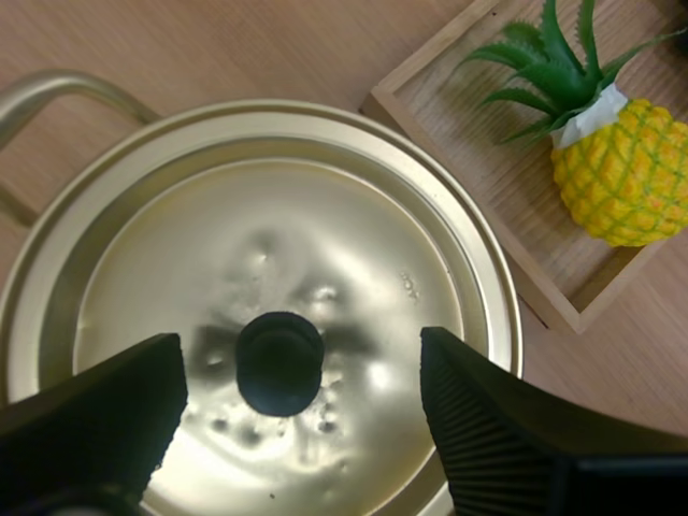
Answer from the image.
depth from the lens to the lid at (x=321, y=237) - 14.2 centimeters
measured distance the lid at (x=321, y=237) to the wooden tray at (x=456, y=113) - 12.2 centimeters
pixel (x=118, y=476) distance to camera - 8.7 centimeters
